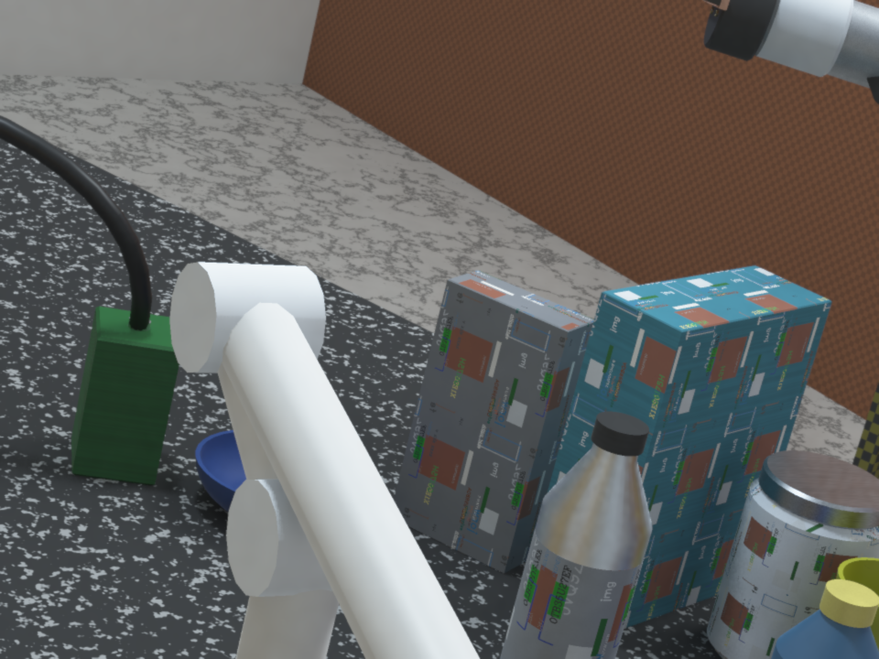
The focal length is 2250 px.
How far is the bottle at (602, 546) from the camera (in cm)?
124.6
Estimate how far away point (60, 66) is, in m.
5.165
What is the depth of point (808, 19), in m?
1.553
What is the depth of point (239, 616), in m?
1.332
